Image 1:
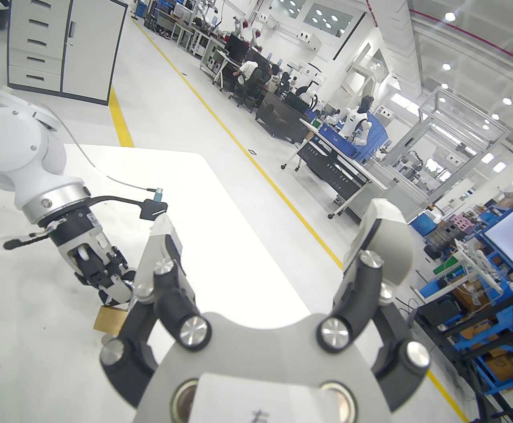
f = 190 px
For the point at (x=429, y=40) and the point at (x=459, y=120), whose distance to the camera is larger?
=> Farther: the point at (x=429, y=40)
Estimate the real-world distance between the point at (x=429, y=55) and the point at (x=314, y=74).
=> Estimated: 3.23 metres.
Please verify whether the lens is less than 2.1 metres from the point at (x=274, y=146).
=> nope
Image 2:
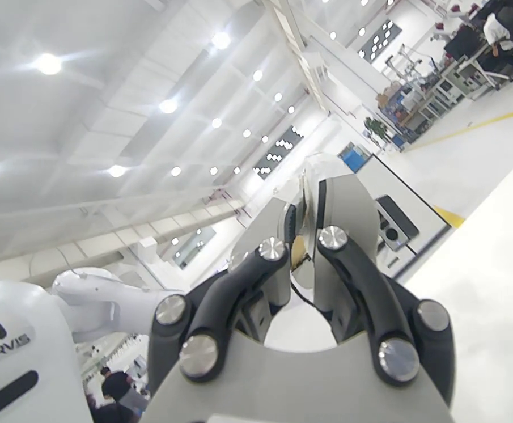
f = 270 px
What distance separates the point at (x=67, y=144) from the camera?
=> Roughly 3.41 metres.
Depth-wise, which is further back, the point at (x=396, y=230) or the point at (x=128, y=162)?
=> The point at (x=128, y=162), it's more distant.
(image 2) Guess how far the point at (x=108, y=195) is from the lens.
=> Around 4.84 metres.
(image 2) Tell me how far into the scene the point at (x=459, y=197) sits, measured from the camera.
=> I'd say 2.35 metres.
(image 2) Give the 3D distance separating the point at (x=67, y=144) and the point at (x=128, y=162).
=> I'd say 1.01 metres.
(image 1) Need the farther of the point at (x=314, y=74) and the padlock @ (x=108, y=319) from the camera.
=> My answer is the point at (x=314, y=74).
